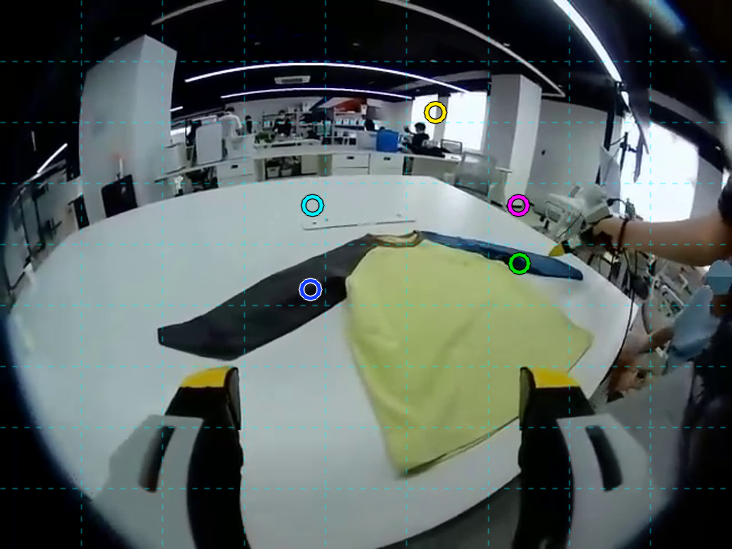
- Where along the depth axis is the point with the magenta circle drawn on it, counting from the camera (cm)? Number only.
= 422.0
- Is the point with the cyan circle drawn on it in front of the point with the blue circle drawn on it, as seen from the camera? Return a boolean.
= False
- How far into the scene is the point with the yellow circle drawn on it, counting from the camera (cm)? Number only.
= 566.3
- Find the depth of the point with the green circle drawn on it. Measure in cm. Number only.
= 47.0
